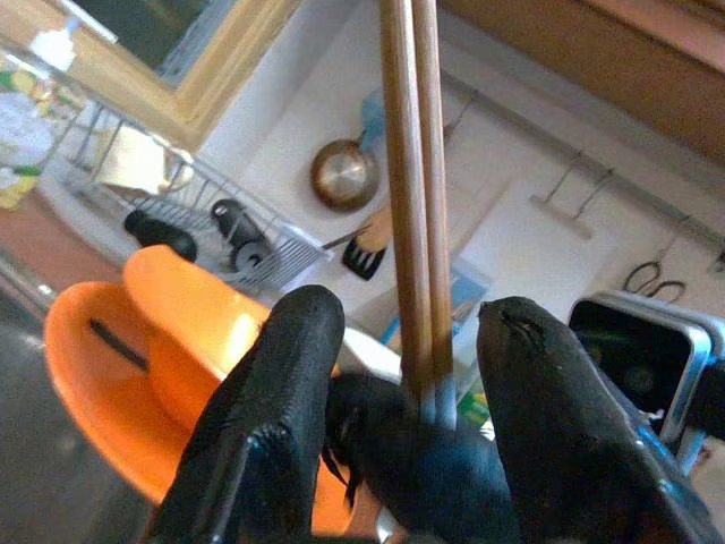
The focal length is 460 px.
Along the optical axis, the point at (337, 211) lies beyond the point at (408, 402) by 0.80 m.
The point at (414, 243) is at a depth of 0.09 m.
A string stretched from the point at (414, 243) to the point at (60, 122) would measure 0.42 m.
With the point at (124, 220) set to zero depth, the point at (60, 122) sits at -0.08 m.
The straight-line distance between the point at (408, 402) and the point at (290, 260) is 0.63 m.
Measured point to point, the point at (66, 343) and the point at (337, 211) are 0.70 m apart.
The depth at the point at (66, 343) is 0.23 m.
